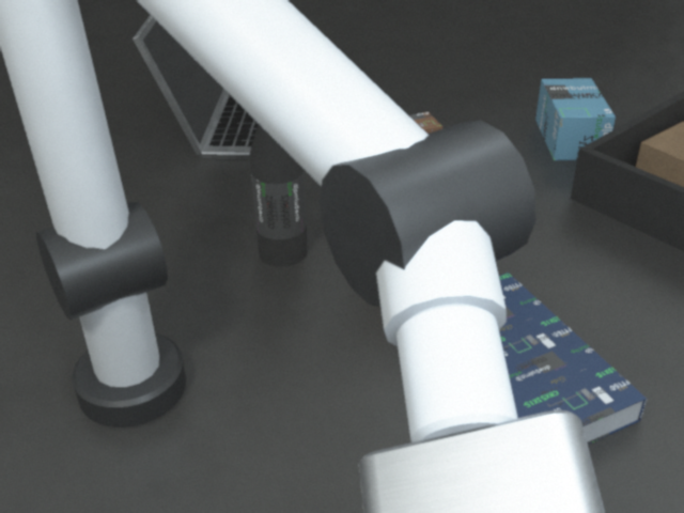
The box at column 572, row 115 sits 111.9 cm from the camera.
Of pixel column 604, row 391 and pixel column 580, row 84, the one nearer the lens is pixel column 604, row 391.
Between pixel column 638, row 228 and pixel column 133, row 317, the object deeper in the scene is pixel column 638, row 228.
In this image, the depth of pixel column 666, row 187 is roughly 95.5 cm.
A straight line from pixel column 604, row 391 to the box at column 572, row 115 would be 49.9 cm long.
